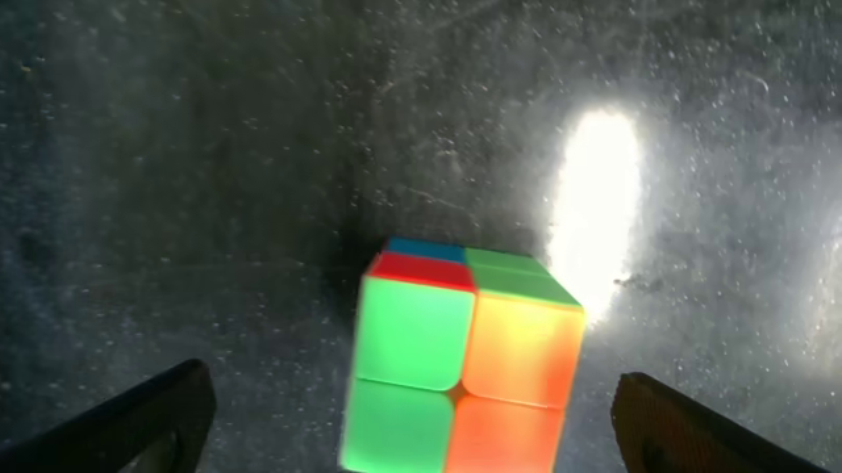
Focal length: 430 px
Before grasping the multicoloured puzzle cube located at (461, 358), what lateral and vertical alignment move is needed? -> Right by 0.9 centimeters, up by 0.3 centimeters.
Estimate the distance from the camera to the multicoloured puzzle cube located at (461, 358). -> 10.0 centimeters.
